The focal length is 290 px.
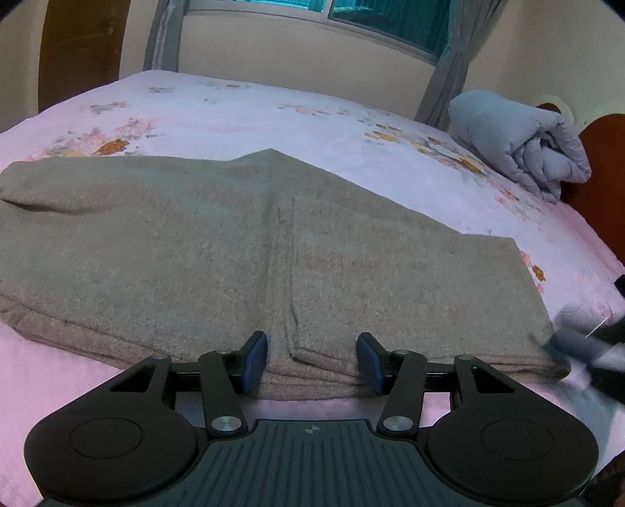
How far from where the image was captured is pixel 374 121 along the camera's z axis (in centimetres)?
77.6

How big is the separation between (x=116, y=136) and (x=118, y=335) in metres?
0.390

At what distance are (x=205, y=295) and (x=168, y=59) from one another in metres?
1.700

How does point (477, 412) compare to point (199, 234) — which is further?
point (199, 234)

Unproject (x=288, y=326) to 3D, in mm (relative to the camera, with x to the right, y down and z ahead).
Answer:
(-12, 27, 139)

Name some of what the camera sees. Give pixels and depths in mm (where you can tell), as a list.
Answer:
- rolled grey duvet (520, 144): 725 mm
- bed sheet (274, 117): 535 mm
- brown door (78, 51)
- grey-beige pants (195, 254): 163 mm
- red-brown headboard (602, 164)

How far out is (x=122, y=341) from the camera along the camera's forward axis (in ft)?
0.365

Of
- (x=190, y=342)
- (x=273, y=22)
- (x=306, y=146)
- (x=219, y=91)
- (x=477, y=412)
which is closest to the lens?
(x=477, y=412)

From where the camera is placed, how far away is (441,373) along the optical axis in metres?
0.095

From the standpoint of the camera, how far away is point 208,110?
505mm

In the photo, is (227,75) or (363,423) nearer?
(363,423)

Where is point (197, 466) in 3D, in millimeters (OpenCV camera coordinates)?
(-24, 40, 47)

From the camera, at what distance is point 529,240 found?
405mm

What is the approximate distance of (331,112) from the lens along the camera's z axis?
2.310 ft

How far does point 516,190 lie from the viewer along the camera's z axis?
715 mm

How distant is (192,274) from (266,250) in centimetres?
4.8

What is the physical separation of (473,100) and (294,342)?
130.6 centimetres

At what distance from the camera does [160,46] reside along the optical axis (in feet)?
3.419
